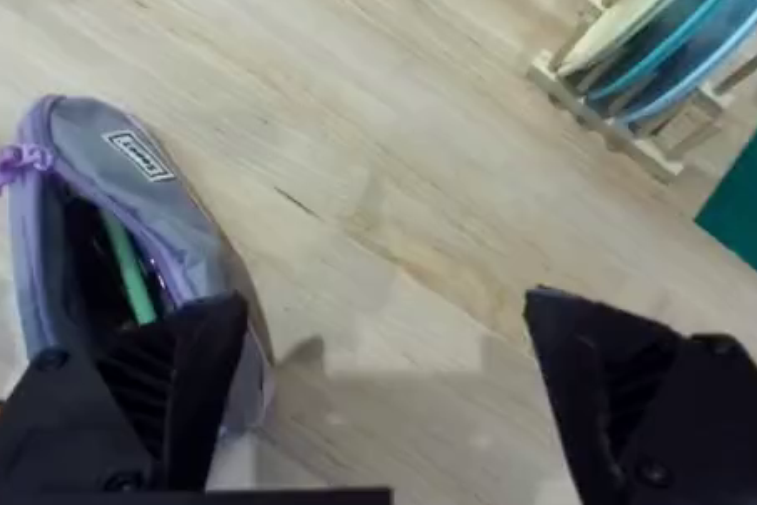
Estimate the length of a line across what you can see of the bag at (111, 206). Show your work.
Real span ≈ 10.0 cm
Opposite edges: (13, 257), (179, 172)
Span in the image = sqrt((179 - 13)^2 + (257 - 172)^2) = 186 px
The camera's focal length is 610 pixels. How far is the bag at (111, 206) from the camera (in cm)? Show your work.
Distance from the camera = focal length * real span / span in the image = 610 * 10.0 / 186 = 32.8 cm
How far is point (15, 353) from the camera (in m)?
0.369
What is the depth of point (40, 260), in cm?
29.1
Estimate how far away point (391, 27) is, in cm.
43.6
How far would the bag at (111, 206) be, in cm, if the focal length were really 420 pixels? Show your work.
Distance from the camera = focal length * real span / span in the image = 420 * 10.0 / 186 = 22.6 cm
